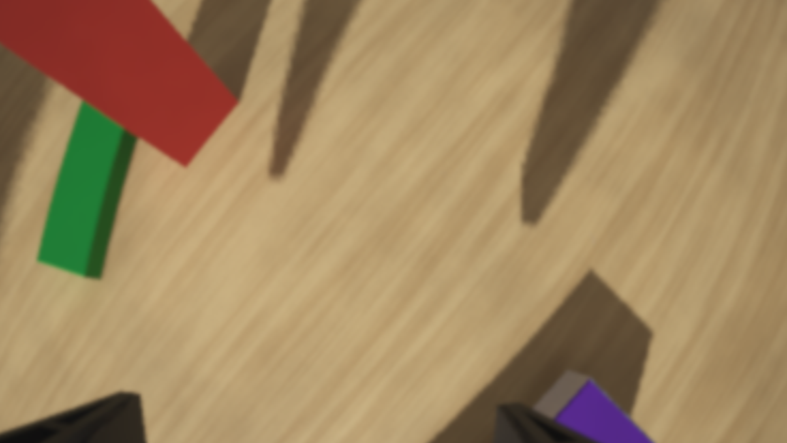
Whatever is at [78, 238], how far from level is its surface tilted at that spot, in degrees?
1°
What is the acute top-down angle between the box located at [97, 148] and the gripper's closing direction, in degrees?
79°
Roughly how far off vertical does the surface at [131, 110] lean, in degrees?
0°
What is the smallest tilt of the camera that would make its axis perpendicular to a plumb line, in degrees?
78°
